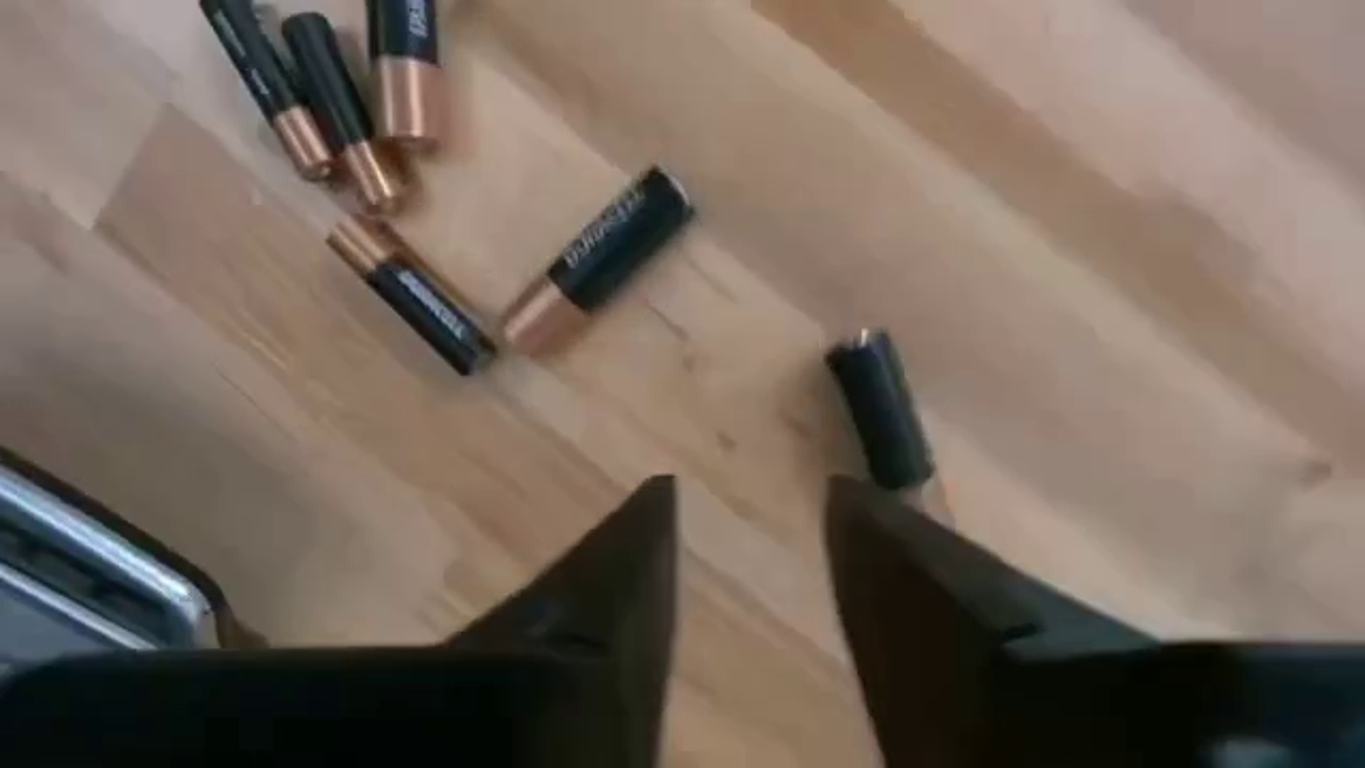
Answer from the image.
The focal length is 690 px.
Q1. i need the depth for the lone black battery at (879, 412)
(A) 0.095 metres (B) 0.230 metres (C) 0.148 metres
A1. C

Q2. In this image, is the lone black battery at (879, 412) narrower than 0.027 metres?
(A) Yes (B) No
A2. A

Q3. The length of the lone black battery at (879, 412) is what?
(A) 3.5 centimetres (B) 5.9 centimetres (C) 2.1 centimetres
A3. A

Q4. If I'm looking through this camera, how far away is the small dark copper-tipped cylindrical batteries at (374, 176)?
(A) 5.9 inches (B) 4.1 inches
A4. A

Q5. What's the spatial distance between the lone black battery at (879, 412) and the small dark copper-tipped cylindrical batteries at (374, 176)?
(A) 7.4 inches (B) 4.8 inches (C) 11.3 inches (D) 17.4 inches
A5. B

